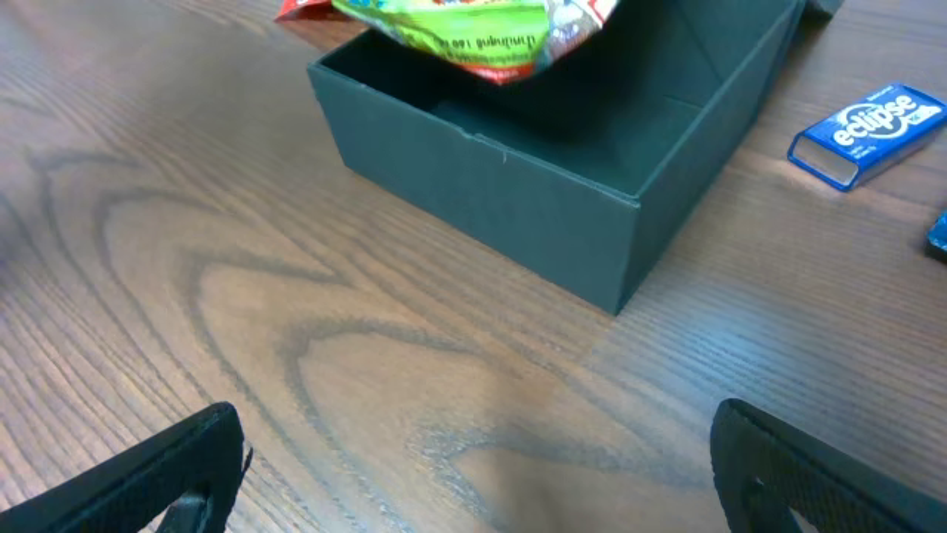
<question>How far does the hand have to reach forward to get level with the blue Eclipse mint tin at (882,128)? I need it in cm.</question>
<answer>20.1cm</answer>
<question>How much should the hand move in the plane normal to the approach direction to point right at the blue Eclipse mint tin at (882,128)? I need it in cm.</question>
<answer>Right 22.8cm, up 3.0cm</answer>
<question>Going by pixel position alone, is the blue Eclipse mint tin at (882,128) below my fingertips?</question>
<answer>No</answer>
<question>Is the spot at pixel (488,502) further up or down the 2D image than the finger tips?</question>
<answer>Down</answer>
